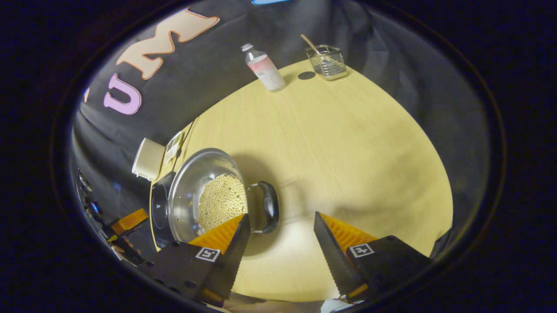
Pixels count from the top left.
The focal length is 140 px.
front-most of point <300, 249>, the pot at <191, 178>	point <300, 249>
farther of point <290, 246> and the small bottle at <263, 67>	small bottle at <263, 67>
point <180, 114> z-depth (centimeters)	50.0
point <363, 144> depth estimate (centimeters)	20.2
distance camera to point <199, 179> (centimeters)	30.7
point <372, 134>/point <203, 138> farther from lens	point <203, 138>
